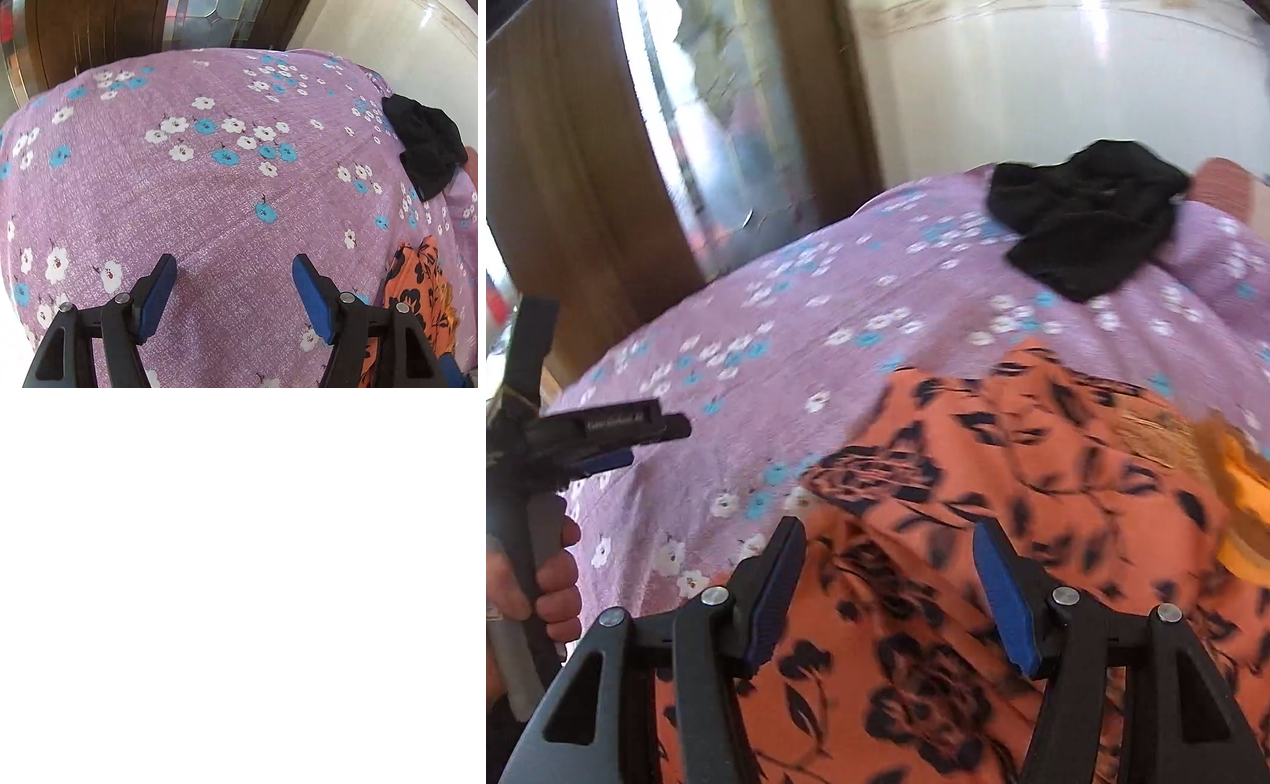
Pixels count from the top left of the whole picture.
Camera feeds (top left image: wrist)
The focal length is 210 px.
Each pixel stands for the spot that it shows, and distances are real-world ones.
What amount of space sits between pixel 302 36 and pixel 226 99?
0.890 meters

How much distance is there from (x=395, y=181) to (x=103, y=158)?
15.87 inches

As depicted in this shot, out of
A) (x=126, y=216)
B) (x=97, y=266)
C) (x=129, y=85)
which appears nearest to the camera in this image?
(x=97, y=266)

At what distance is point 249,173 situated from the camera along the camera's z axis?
17.9 centimetres

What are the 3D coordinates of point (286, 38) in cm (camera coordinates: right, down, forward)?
(22.4, -71.8, 73.8)

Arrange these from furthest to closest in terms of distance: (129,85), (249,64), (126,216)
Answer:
(249,64)
(129,85)
(126,216)

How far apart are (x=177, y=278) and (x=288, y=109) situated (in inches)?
9.77

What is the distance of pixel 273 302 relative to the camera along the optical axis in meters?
0.130

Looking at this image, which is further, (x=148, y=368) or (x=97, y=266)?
(x=97, y=266)

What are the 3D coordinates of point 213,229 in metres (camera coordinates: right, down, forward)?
(-0.018, 0.025, 0.144)

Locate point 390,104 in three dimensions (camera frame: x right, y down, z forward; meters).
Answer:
(0.370, -0.223, 0.368)

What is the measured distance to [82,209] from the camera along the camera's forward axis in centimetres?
11.9

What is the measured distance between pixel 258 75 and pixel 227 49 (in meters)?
0.107

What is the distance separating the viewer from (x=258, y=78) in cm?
28.6

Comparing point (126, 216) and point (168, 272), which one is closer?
point (168, 272)

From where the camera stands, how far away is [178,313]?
10.8cm

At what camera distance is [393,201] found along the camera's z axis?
24.6cm

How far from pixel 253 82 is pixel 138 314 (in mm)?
307

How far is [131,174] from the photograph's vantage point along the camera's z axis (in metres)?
0.144

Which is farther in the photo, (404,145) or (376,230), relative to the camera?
(404,145)

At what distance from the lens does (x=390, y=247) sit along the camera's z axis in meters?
0.200

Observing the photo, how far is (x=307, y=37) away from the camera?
0.756 metres

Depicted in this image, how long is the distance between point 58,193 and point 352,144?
365 mm
